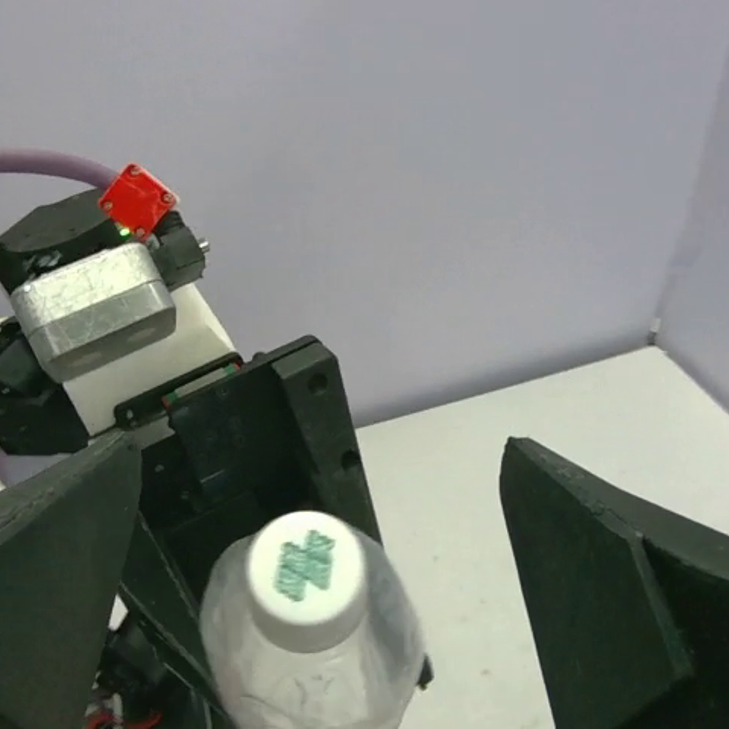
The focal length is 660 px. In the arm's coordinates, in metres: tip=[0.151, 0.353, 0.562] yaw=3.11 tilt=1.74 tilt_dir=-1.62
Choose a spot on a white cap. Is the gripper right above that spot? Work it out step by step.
White cap: at (307, 568)
Spot straight below the gripper: (329, 521)
Offset right in the image ≈ -0.006 m
Offset up in the image ≈ -0.010 m
Image right, in the arm's axes = (cos(yaw), sin(yaw)) = (cos(3.11), sin(3.11)) = (-1.000, 0.032)
Image up, in the arm's axes = (-sin(yaw), cos(yaw)) = (-0.032, -1.000)
Move = offset right × image right + offset up × image up = -0.006 × (-1.000, 0.032) + (-0.010) × (-0.032, -1.000) = (0.006, 0.010) m
Goal = tip + move = (0.151, 0.353) + (0.006, 0.010) = (0.157, 0.363) m
Length of the move = √(0.006² + 0.010²) = 0.012 m
Lined up (within 0.02 m)? 0.012 < 0.02, so yes
